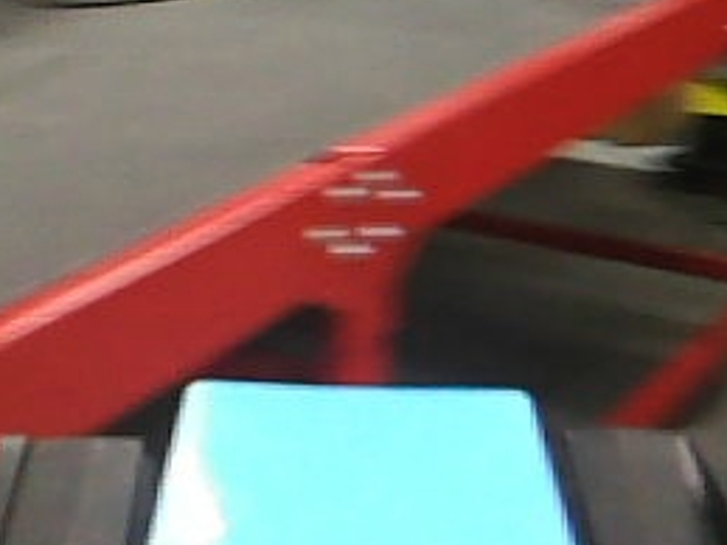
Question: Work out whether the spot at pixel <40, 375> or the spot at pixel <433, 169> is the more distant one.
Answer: spot at pixel <433, 169>

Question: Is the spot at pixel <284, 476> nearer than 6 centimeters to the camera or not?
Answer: no

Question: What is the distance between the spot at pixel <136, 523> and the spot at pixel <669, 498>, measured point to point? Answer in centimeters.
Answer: 4.0

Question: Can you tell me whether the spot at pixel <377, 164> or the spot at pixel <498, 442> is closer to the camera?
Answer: spot at pixel <498, 442>

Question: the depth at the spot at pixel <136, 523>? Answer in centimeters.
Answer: 10.3

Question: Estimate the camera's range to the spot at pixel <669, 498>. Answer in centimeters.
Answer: 10.8

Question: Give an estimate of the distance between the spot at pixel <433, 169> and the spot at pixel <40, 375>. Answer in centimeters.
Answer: 45.0

